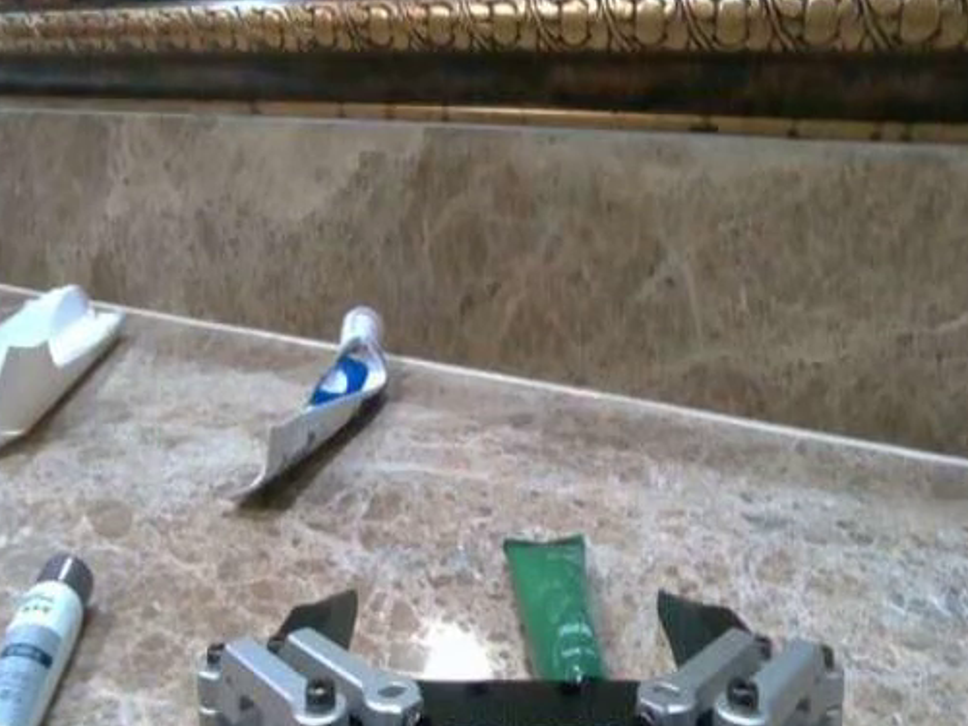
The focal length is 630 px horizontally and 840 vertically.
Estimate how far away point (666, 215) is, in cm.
35.8
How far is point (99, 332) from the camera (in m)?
0.464
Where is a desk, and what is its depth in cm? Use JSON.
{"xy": [858, 570], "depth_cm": 28.2}
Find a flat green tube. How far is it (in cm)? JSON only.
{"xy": [550, 606], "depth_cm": 25.2}
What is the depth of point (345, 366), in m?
0.410
